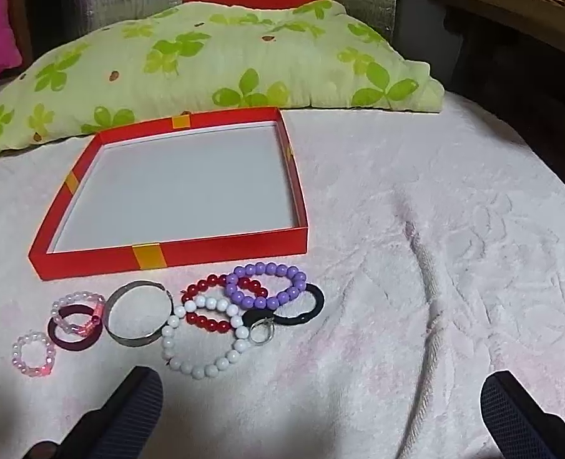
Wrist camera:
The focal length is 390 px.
Input: How far does the camera sit from pixel 245,138? [inches] Round it. Say it as you would aloud.
Output: twenty inches
Input: How far does the camera sit from pixel 138,221? [inches] Round it. Say it as you would aloud.
Output: fifteen inches
Input: How far does the camera sit from pixel 10,216? [inches] Round it. Say it as you would aloud.
Output: sixteen inches
Input: How far does the camera sit from pixel 50,221? [inches] Round it. Say it as you would aloud.
Output: fourteen inches
